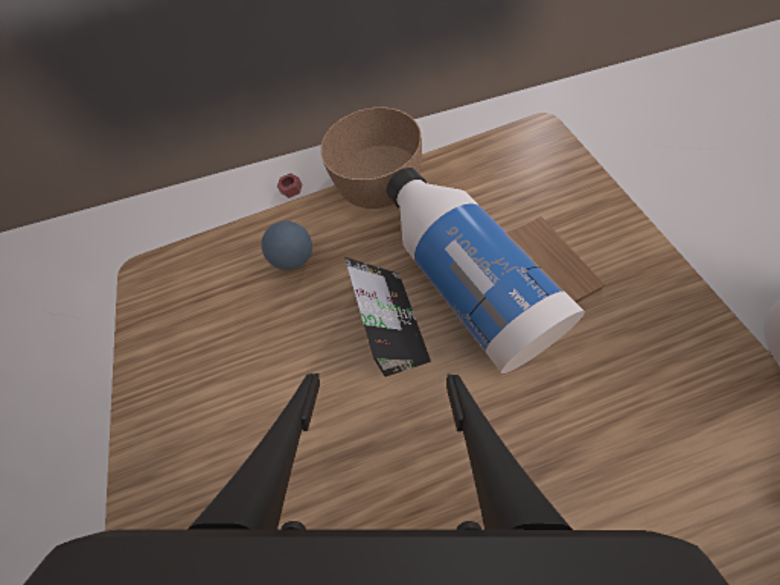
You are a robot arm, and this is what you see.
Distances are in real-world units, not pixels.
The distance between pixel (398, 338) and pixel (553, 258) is 131 millimeters.
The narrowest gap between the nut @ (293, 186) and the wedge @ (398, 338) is 122 millimeters.
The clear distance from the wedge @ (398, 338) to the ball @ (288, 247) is 44 millimeters.
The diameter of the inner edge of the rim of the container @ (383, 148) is 84 millimeters.
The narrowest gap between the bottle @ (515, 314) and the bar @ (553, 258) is 17 millimeters.
